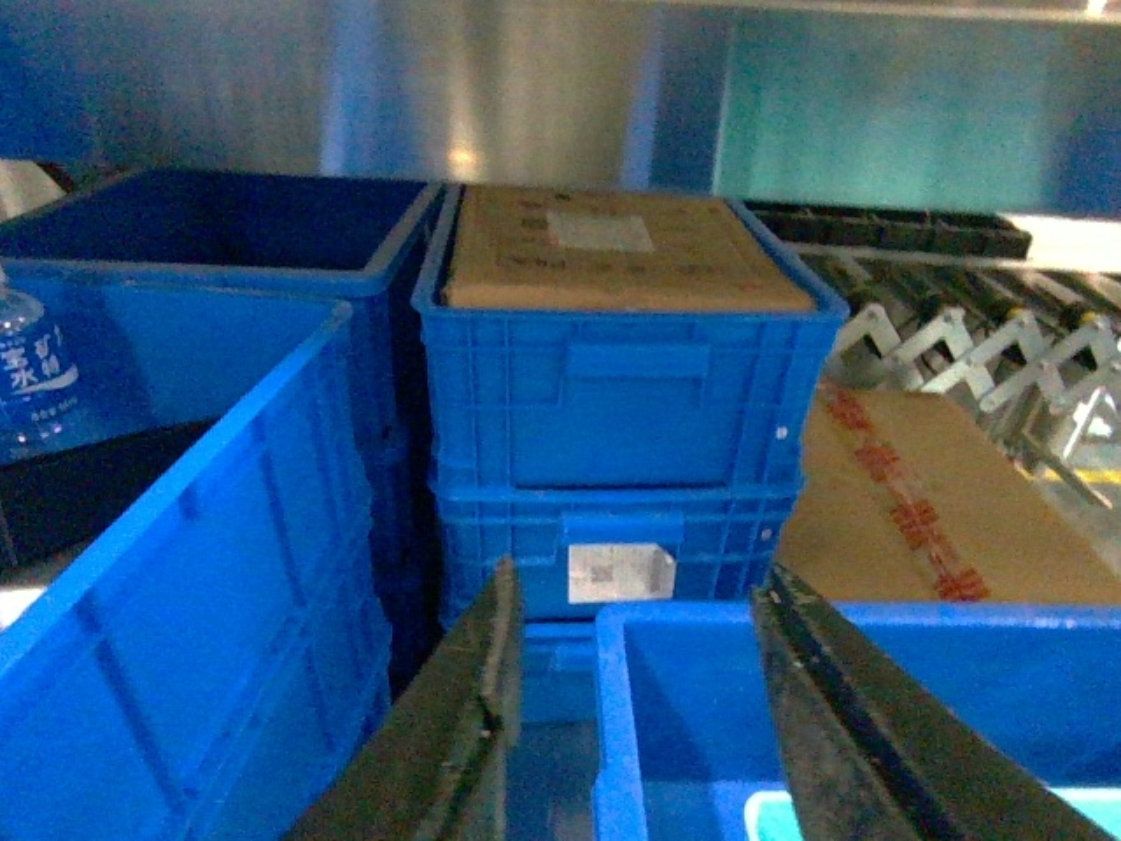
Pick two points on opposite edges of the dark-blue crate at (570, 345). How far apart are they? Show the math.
True size ≈ 30.1 cm
Endpoints: (424, 337), (824, 359)
Apparent size = √((824 − 424)² + (359 − 337)²) = 401 px
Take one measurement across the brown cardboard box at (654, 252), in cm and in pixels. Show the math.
True size ≈ 27.8 cm
Endpoints: (455, 246), (767, 256)
Apparent size = √((767 − 455)² + (256 − 246)²) = 312 px
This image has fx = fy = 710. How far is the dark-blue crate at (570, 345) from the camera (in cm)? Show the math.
Distance from the camera = focal length × true size / apparent size = 710 × 30.1 / 401 = 53.3 cm
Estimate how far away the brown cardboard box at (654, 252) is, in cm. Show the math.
Distance from the camera = focal length × true size / apparent size = 710 × 27.8 / 312 = 63.3 cm
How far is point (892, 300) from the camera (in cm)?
105.9
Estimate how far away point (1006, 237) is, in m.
1.081
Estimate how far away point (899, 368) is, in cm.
105.5
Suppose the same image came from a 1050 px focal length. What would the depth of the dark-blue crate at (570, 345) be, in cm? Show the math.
Distance from the camera = focal length × true size / apparent size = 1050 × 30.1 / 401 = 78.8 cm
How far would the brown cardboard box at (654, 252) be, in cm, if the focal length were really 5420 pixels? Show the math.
Distance from the camera = focal length × true size / apparent size = 5420 × 27.8 / 312 = 482.9 cm
